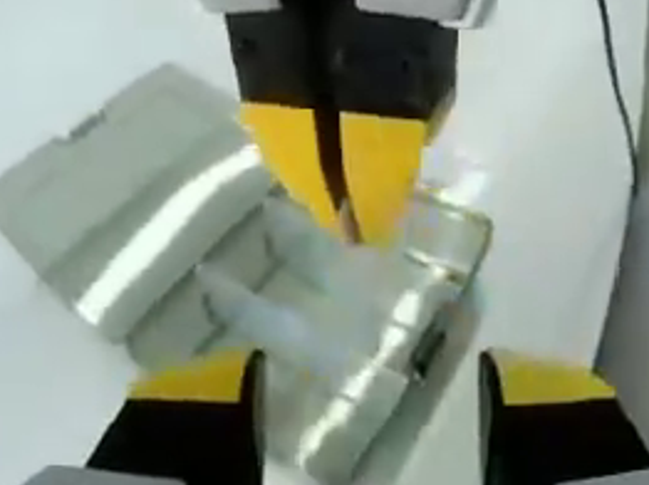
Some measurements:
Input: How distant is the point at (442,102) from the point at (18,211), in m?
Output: 0.240
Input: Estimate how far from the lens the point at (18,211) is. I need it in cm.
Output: 25.1
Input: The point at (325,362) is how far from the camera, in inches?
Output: 9.2
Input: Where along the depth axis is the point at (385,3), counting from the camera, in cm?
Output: 9.1
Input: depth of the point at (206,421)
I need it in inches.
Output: 3.5
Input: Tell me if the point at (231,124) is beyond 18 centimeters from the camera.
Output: yes
